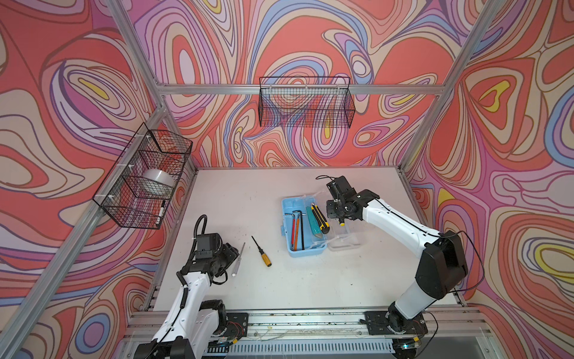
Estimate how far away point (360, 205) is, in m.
0.59
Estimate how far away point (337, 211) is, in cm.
74.7
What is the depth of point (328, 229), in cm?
89.0
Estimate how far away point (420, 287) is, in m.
0.50
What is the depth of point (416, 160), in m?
1.17
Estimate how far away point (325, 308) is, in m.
0.79
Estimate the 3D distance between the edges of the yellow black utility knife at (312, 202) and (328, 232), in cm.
15.7
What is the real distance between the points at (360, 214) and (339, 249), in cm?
34.8
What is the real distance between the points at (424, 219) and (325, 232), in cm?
55.6
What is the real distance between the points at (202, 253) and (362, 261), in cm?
62.7
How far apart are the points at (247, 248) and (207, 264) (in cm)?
34.4
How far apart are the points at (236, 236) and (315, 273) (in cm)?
37.2
